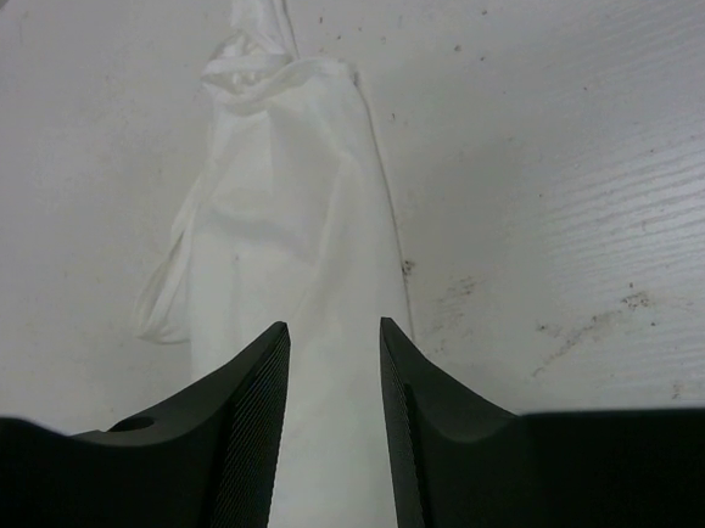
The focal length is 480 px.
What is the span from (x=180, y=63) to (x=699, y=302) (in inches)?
13.77

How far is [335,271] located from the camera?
0.837 ft

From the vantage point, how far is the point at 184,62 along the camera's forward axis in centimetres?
35.0

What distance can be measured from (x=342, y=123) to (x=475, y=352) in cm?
14.0

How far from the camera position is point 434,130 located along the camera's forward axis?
0.760ft

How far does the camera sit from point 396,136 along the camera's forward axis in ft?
0.80

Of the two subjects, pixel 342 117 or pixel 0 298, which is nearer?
pixel 342 117

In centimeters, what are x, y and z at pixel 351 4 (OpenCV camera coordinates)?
(-0.1, -14.6, 26.9)

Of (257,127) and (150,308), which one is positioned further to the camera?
(150,308)

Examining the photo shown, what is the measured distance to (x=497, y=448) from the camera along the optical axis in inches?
1.65

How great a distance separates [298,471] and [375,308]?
0.325ft

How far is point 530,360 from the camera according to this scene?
197 mm

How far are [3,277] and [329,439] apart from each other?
1.415 ft

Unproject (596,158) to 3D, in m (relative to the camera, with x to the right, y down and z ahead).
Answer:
(0.097, -0.042, 0.191)

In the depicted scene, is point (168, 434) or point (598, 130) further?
point (598, 130)

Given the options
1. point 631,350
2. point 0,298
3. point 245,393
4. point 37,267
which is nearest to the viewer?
point 245,393

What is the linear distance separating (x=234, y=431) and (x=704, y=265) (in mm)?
170

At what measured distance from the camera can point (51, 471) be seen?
1.57 inches

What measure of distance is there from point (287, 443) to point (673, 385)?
7.26 inches

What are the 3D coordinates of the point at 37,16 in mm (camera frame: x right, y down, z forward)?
(-338, -266, 507)

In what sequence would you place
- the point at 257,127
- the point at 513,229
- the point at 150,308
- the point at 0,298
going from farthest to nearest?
the point at 0,298 → the point at 150,308 → the point at 257,127 → the point at 513,229

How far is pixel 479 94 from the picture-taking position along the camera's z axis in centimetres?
22.1

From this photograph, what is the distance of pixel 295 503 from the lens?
254 mm
